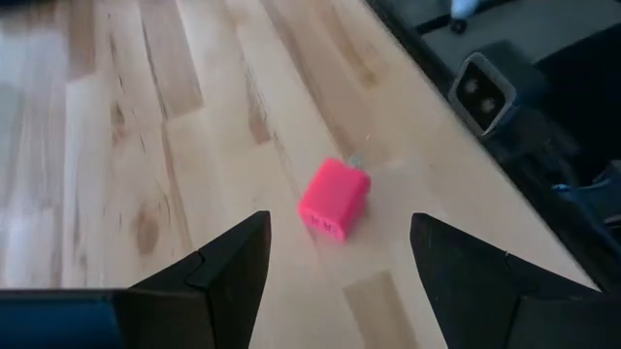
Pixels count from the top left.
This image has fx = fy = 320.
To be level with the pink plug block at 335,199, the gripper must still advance 0.075 meters.
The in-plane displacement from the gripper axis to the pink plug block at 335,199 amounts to 0.003 meters to the right and 0.021 meters down.
